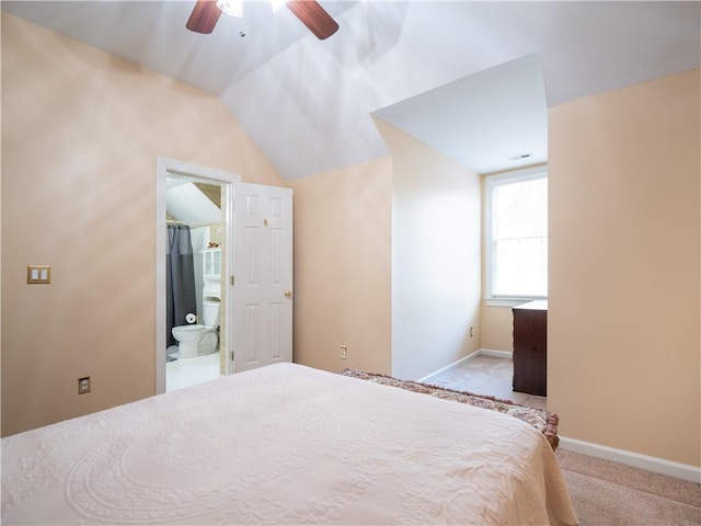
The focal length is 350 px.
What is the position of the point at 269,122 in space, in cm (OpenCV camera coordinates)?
(-82, -143, 354)

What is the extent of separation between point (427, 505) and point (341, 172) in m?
3.25

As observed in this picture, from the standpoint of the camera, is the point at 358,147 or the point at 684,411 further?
the point at 358,147

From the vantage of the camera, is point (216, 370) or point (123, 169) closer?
point (123, 169)

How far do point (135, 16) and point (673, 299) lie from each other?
3.89 meters

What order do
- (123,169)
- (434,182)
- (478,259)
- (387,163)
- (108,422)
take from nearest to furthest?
(108,422)
(123,169)
(387,163)
(434,182)
(478,259)

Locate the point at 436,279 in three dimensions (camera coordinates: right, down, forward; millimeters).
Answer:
(978, 193, 3973)

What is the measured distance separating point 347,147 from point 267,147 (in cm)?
98

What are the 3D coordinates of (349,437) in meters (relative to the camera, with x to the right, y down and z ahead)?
(0.00, 0.56, 1.11)

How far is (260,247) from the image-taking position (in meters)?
3.68

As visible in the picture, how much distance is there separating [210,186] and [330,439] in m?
4.71

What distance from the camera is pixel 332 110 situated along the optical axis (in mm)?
3166

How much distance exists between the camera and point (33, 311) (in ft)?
7.75

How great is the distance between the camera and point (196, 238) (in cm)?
574

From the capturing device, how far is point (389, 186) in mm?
3309

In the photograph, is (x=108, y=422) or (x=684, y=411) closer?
(x=108, y=422)

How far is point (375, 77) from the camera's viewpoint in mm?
2715

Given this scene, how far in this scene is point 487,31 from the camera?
2.15 metres

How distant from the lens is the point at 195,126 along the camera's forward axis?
3291 mm

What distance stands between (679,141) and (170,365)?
520cm

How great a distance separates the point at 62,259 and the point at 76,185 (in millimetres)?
546

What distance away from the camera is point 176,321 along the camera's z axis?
5.29 m

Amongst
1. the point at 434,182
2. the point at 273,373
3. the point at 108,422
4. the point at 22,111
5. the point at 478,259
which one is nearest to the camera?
the point at 108,422
